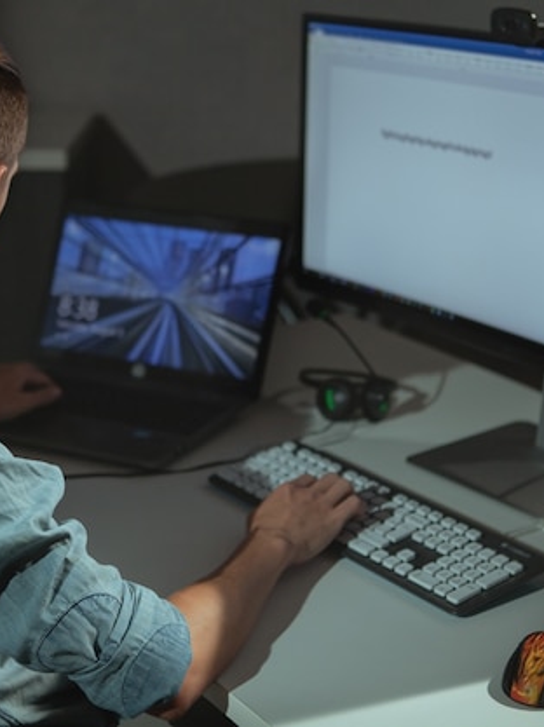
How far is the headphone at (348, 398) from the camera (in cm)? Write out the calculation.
Opposite edges: (299, 379), (396, 387)
True size across the line of sight ≈ 12.8 cm
Apparent size = √((396 − 299)² + (387 − 379)²) = 97 px
Focal length ≈ 1370 px
Distance = focal length × true size ÷ apparent size = 1370 × 12.8 ÷ 97 = 180.8 cm
